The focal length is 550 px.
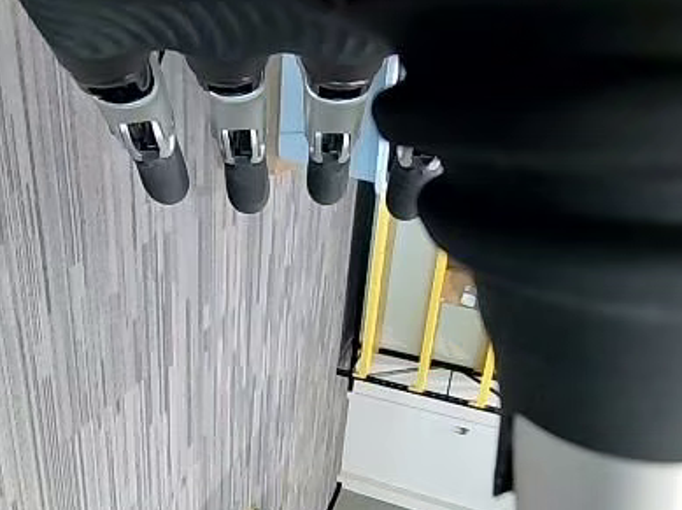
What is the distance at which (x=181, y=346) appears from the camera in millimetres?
1133

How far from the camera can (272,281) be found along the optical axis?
1587mm

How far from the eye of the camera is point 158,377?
106.9cm

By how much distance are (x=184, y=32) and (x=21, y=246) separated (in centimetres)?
71.7

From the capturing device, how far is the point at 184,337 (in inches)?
45.06

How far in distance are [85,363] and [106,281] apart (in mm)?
141

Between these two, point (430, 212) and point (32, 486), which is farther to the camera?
point (32, 486)

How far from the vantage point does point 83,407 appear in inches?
34.27

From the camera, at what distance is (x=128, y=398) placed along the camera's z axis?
3.239 feet

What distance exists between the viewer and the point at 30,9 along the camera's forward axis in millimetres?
86

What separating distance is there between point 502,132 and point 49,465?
0.97 meters

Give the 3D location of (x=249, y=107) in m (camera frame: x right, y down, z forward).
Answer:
(-0.027, -0.042, 0.161)

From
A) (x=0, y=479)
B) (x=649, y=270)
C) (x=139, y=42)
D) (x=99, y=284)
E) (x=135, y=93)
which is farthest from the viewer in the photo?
(x=99, y=284)

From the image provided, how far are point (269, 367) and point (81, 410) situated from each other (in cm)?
87.1

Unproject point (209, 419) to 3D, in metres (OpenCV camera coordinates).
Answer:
(-0.336, 0.421, 1.340)

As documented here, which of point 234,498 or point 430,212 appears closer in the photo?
point 430,212

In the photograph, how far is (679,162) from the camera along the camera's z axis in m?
0.05

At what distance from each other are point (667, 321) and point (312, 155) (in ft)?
0.45

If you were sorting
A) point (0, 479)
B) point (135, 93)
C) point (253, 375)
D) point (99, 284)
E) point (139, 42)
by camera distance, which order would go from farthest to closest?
point (253, 375) > point (99, 284) > point (0, 479) > point (135, 93) > point (139, 42)

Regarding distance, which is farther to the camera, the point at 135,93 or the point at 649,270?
the point at 135,93

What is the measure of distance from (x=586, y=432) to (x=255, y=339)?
1.52 metres

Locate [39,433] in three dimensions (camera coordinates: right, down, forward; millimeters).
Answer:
(-467, 276, 783)

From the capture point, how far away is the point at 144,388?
102.6 centimetres
